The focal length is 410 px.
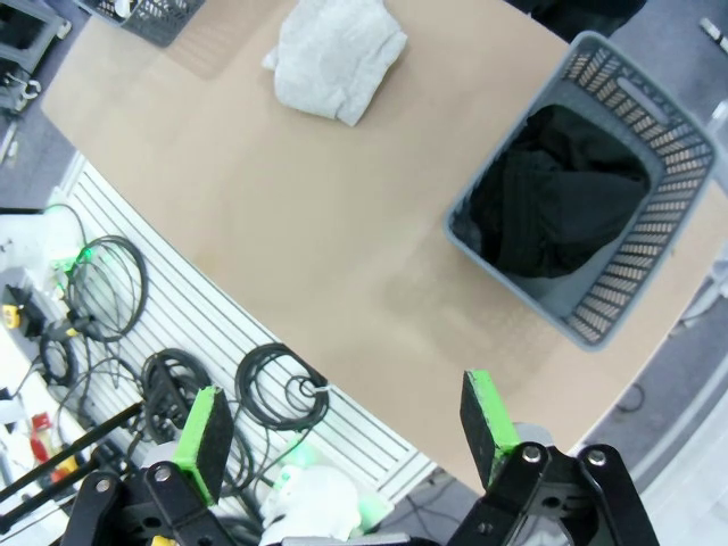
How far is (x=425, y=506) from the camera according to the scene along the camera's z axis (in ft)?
4.97

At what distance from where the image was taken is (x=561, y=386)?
1.704ft

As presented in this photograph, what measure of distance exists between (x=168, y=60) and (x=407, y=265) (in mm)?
525

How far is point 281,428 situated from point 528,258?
1.781ft

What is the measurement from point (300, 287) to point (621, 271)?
1.392 feet

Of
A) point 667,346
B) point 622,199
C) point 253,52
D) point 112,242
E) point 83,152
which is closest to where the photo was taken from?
point 622,199

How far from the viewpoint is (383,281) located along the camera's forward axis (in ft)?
1.80

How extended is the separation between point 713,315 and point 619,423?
598 mm

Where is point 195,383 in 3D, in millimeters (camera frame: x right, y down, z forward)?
(-331, 196, 747)

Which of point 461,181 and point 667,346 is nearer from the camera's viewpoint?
point 461,181

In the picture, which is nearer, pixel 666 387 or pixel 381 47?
pixel 381 47

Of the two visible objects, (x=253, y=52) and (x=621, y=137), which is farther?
(x=253, y=52)

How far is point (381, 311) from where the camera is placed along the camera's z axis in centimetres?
55.3

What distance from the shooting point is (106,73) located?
1.965 feet

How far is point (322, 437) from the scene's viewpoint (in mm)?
740

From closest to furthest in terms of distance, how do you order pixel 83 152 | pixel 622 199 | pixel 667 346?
pixel 622 199 → pixel 83 152 → pixel 667 346

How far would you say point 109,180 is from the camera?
24.12 inches

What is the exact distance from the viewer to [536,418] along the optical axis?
53.0cm

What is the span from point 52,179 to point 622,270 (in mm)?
2351

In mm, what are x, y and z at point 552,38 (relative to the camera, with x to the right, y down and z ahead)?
(267, -348, 472)

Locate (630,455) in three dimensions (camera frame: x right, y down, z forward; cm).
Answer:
(110.1, 71.1, 135.7)

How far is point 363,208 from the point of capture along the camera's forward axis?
0.54m

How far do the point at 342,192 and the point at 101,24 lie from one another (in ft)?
2.12
